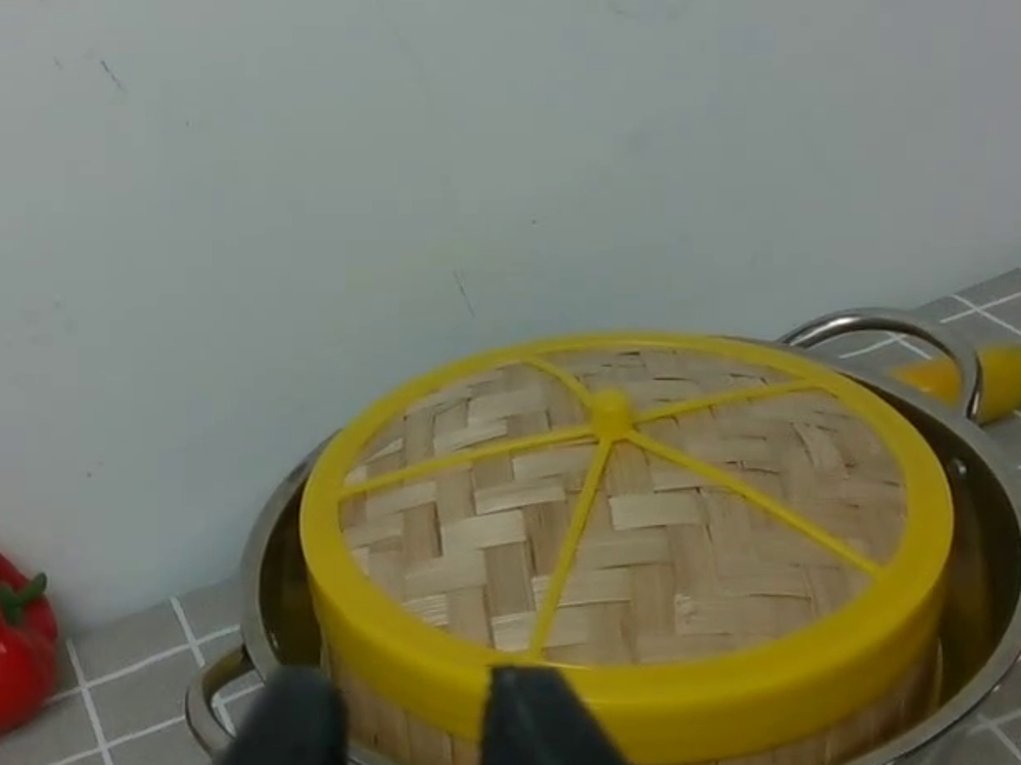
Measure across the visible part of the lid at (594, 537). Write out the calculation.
Real size ~ 21.1 cm
Edge pixels: (304, 497), (937, 585)
Size in pixels = sqrt((937 - 304)**2 + (585 - 497)**2) = 639 px
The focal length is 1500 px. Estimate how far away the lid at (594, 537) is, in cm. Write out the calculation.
Distance = focal length * real size / size in pixels = 1500 * 21.1 / 639 = 49.5 cm
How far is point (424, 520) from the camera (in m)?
0.502
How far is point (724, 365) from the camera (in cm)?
57.7
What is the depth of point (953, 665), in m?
0.490
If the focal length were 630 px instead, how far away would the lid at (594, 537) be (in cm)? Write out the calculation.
Distance = focal length * real size / size in pixels = 630 * 21.1 / 639 = 20.8 cm
